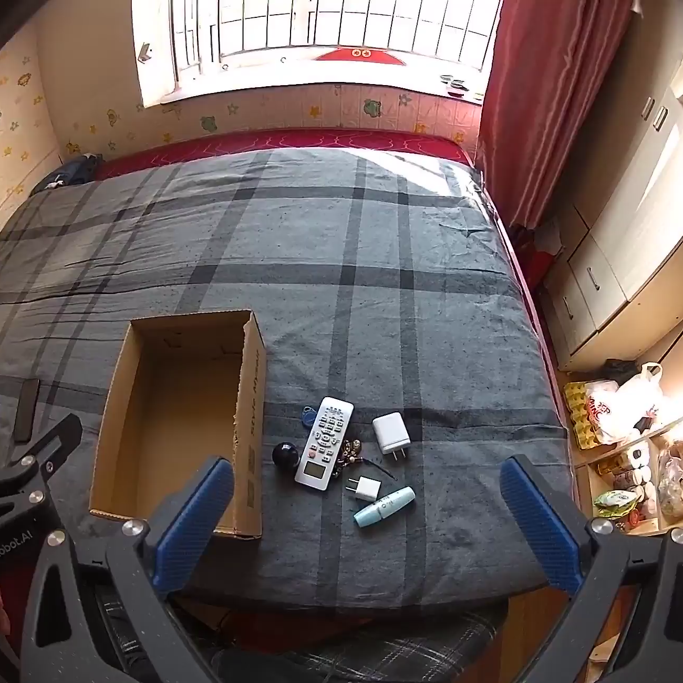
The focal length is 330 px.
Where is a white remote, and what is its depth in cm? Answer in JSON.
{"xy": [324, 442], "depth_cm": 44.7}
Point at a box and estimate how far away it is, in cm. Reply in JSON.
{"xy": [187, 387], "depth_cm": 48.0}
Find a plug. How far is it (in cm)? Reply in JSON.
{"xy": [365, 489], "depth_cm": 41.3}
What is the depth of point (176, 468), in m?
0.413
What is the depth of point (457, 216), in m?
0.742
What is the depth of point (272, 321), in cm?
55.7
